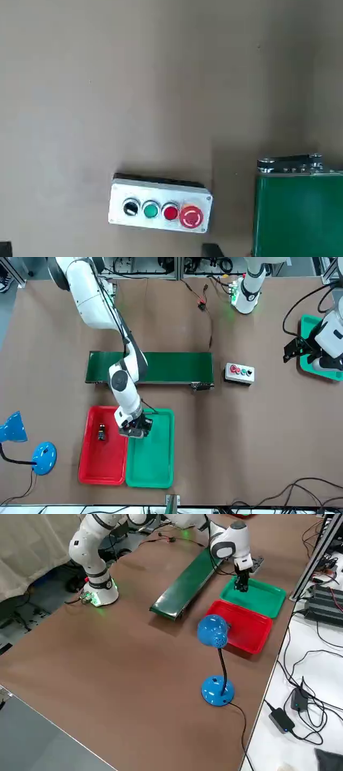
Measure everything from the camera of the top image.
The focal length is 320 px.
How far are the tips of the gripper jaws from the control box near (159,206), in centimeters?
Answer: 38.8 centimeters
